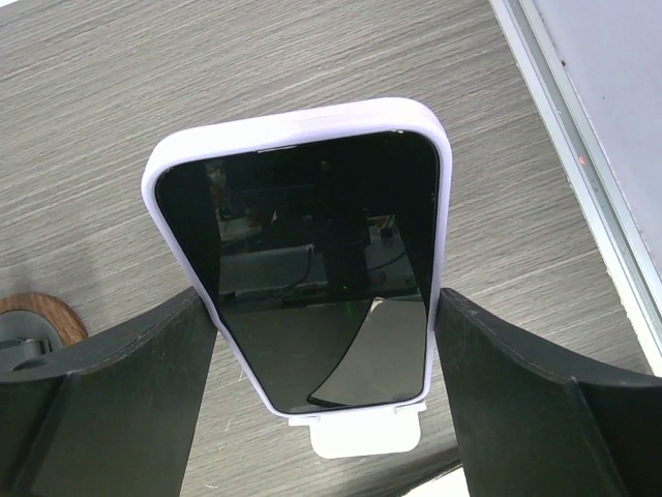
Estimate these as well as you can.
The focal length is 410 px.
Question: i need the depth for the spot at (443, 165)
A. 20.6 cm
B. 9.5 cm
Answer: B

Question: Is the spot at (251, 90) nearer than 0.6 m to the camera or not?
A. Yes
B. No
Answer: A

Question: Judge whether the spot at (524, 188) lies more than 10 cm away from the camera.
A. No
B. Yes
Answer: B

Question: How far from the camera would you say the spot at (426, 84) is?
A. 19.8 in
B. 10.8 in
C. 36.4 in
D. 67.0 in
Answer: B

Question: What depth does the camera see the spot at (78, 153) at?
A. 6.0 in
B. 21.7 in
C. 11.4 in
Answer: C

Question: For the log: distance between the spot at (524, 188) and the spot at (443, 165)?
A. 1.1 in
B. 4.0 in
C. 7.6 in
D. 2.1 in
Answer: C

